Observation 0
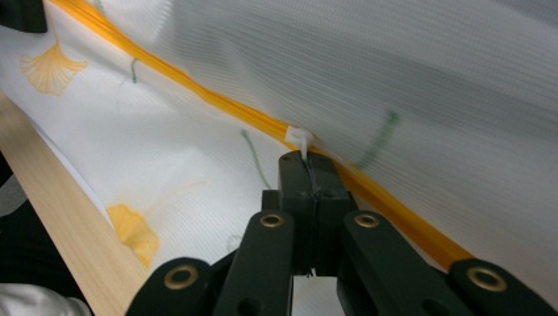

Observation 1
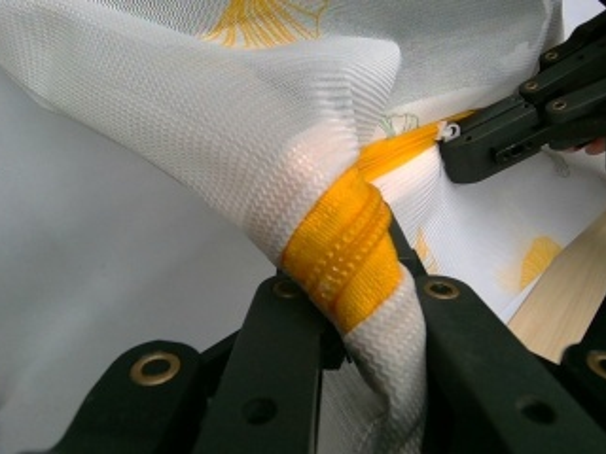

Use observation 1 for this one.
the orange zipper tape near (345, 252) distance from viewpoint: 72 mm
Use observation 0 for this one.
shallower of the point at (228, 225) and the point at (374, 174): the point at (374, 174)
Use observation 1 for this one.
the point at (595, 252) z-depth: 257 mm
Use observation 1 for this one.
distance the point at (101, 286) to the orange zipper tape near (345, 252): 100 mm
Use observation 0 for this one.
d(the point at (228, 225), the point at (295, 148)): 43 mm
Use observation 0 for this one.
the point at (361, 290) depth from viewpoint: 68 mm
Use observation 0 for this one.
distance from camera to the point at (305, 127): 103 mm
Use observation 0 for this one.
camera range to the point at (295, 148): 115 mm
